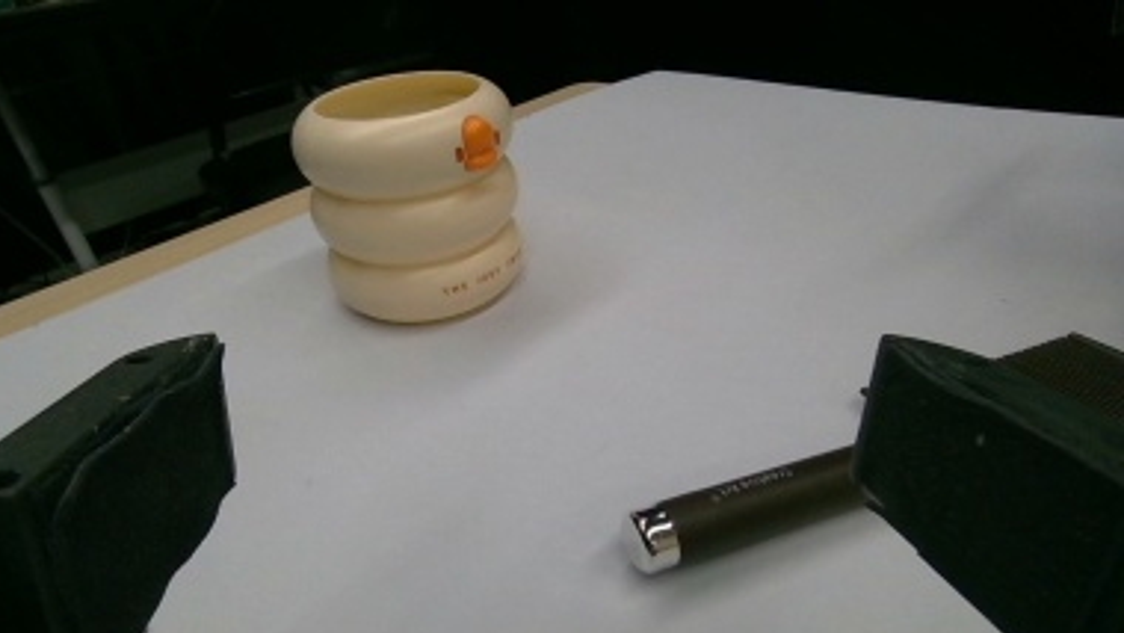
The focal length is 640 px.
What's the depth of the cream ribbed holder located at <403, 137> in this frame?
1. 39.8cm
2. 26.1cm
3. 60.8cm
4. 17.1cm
2

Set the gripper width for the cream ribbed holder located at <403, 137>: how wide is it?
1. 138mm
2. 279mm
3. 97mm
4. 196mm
3

